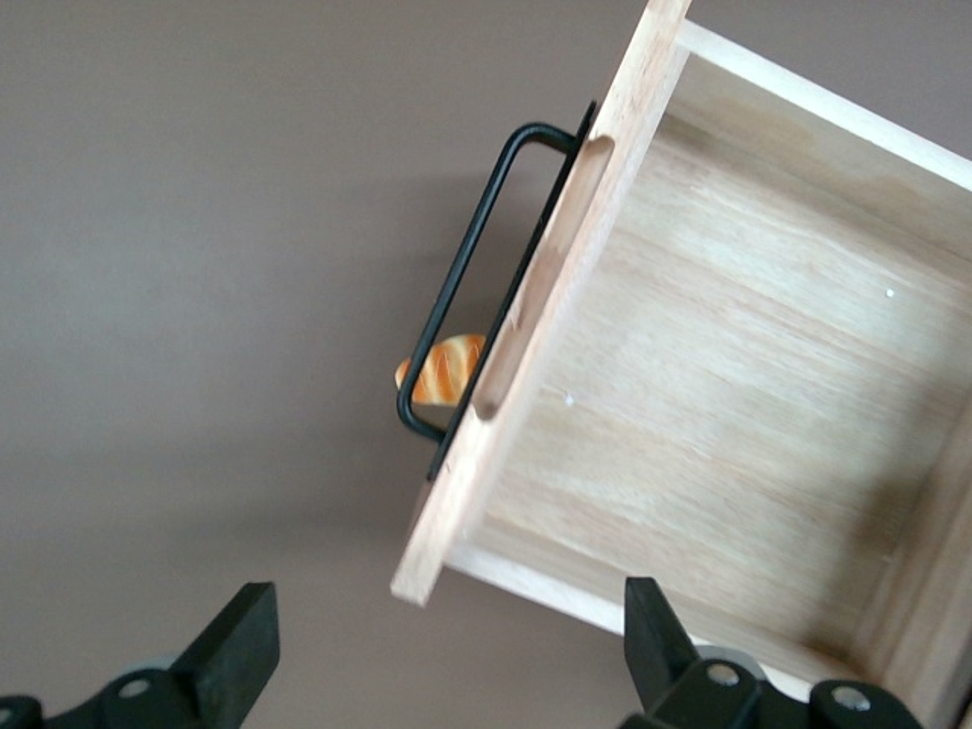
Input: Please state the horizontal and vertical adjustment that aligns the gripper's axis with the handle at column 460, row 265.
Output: 0.2 cm left, 8.3 cm up.
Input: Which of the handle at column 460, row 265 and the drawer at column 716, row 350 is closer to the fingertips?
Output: The handle.
